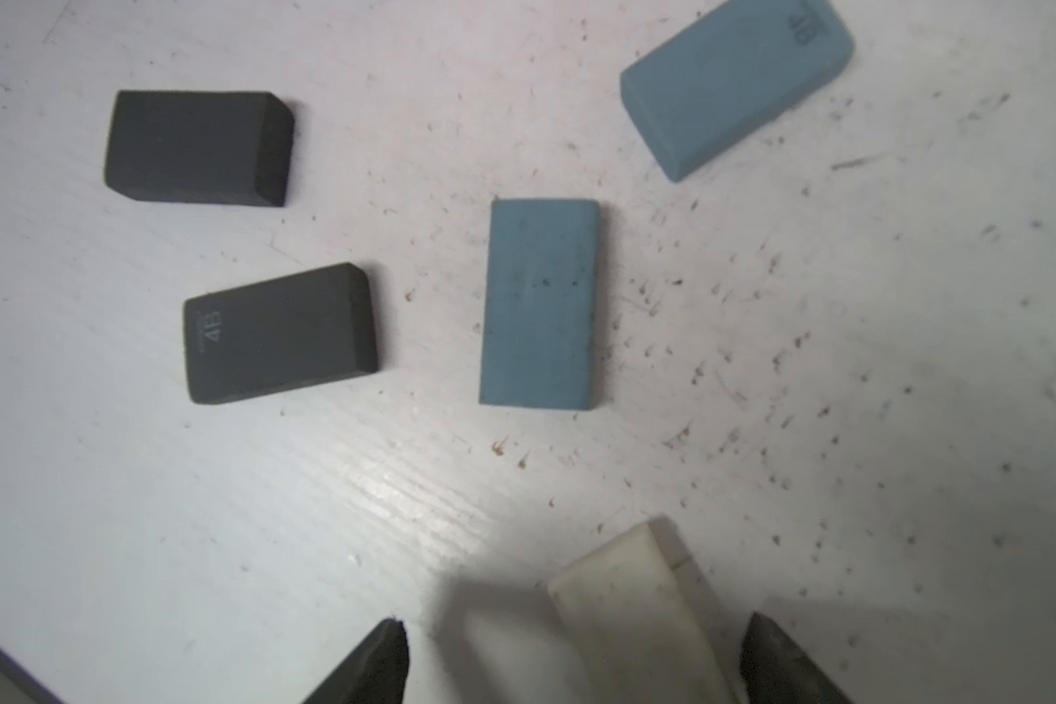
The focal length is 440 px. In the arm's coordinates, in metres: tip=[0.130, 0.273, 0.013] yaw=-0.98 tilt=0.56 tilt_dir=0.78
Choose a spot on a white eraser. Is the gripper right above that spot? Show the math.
White eraser: at (648, 646)
Where the gripper would land: (575, 636)
Error right in the image ≈ 0.016 m
Error up in the image ≈ -0.001 m
Image right, in the arm's axes = (cos(yaw), sin(yaw)) = (cos(-0.98), sin(-0.98)) = (0.557, -0.830)
Image up, in the arm's axes = (-sin(yaw), cos(yaw)) = (0.830, 0.557)
Move = error right × image right + error up × image up = 0.016 × (0.557, -0.830) + (-0.001) × (0.830, 0.557) = (0.008, -0.014) m
Goal = tip + move = (0.130, 0.273) + (0.008, -0.014) = (0.138, 0.259) m
Distance to move = √(0.008² + (-0.014)²) = 0.016 m
Lined up (within 0.02 m)? 0.016 < 0.02, so yes
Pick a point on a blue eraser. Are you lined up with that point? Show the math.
Blue eraser: at (541, 301)
Where the gripper would land: (575, 636)
Error right in the image ≈ -0.008 m
Error up in the image ≈ 0.068 m
Image right, in the arm's axes = (cos(yaw), sin(yaw)) = (cos(-0.98), sin(-0.98)) = (0.557, -0.830)
Image up, in the arm's axes = (-sin(yaw), cos(yaw)) = (0.830, 0.557)
Move = error right × image right + error up × image up = -0.008 × (0.557, -0.830) + 0.068 × (0.830, 0.557) = (0.052, 0.045) m
Goal = tip + move = (0.130, 0.273) + (0.052, 0.045) = (0.182, 0.318) m
Distance to move = √(0.052² + 0.045²) = 0.069 m
Lined up (within 0.02 m)? 0.069 ≥ 0.02, so no
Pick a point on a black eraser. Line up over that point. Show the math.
Black eraser: at (279, 332)
Where the gripper would land: (575, 636)
Error right in the image ≈ -0.071 m
Error up in the image ≈ 0.063 m
Image right, in the arm's axes = (cos(yaw), sin(yaw)) = (cos(-0.98), sin(-0.98)) = (0.557, -0.830)
Image up, in the arm's axes = (-sin(yaw), cos(yaw)) = (0.830, 0.557)
Move = error right × image right + error up × image up = -0.071 × (0.557, -0.830) + 0.063 × (0.830, 0.557) = (0.013, 0.094) m
Goal = tip + move = (0.130, 0.273) + (0.013, 0.094) = (0.143, 0.367) m
Distance to move = √(0.013² + 0.094²) = 0.095 m
Lined up already (within 0.02 m)? 0.095 ≥ 0.02, so no
